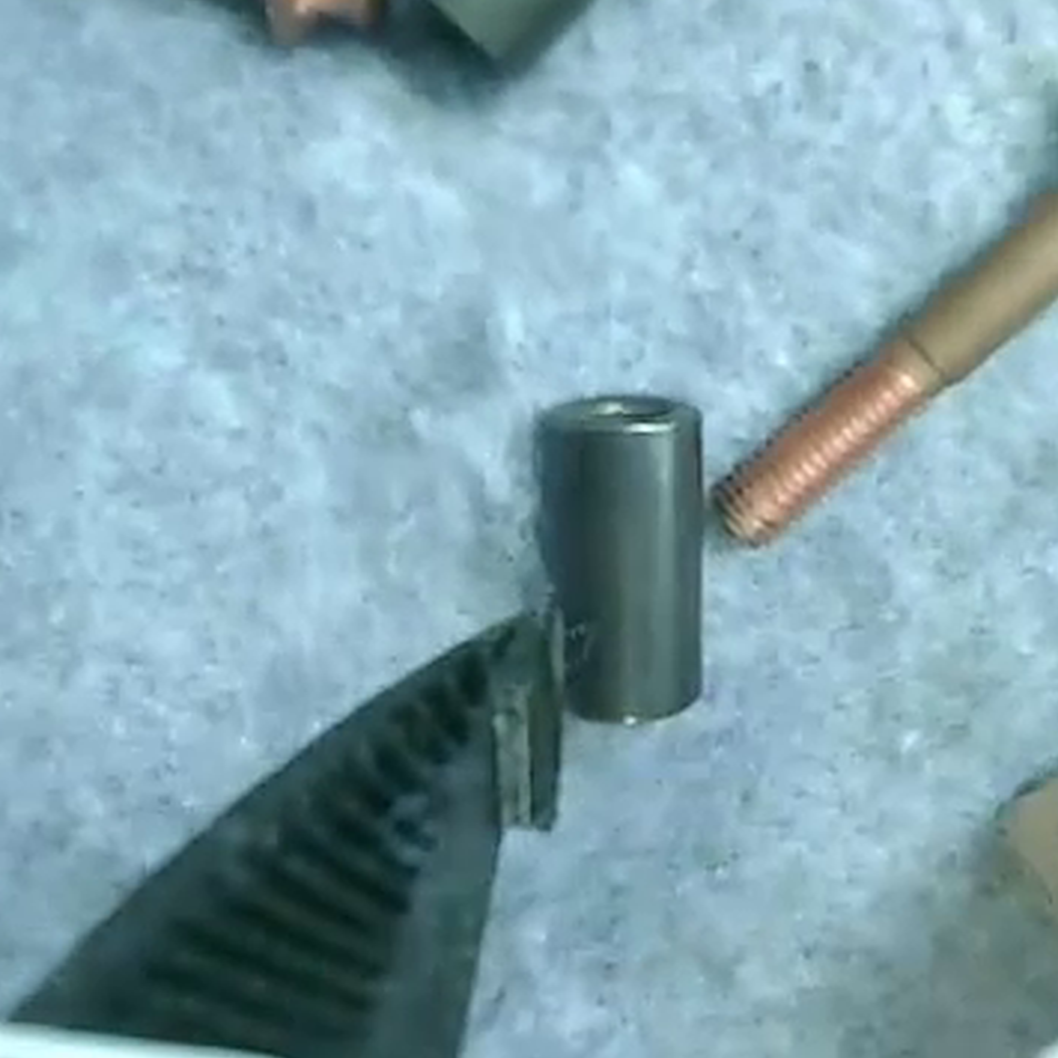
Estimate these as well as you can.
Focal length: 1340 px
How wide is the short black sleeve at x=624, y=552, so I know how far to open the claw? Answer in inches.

0.7 inches

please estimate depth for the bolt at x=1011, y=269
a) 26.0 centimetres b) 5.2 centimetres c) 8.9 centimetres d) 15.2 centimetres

d)

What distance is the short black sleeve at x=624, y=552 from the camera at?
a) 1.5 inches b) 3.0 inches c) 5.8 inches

c)

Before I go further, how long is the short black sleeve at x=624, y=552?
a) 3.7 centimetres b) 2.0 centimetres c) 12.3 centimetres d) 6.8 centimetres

a)

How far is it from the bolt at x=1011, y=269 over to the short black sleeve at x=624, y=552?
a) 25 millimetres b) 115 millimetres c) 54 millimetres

c)

